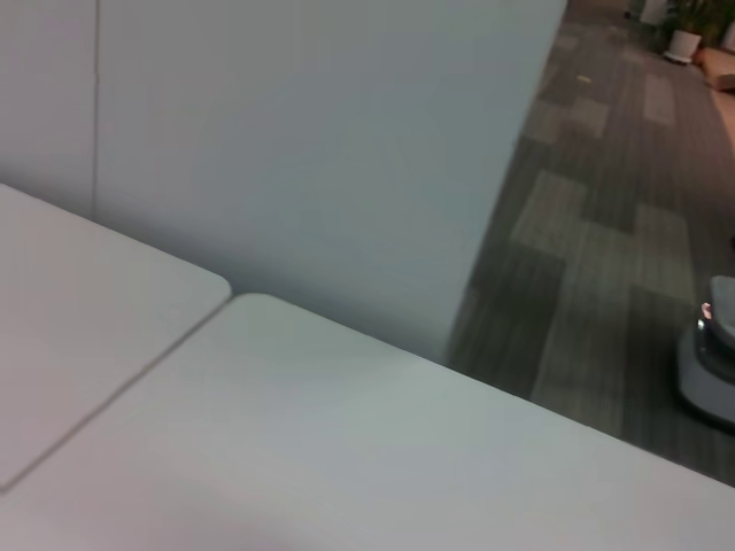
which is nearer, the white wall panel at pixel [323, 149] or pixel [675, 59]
I'd say the white wall panel at pixel [323, 149].

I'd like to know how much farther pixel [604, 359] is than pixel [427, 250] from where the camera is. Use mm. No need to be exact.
1466 mm more distance.

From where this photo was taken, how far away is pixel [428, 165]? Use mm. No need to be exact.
The depth is 585 mm.

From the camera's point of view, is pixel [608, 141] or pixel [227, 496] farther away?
It would be pixel [608, 141].

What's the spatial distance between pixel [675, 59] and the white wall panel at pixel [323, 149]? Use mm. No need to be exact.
Somewhere around 6346 mm.

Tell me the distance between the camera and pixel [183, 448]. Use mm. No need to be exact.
Looks like 497 mm.

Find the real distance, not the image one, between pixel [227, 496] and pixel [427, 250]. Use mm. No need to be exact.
The distance is about 272 mm.

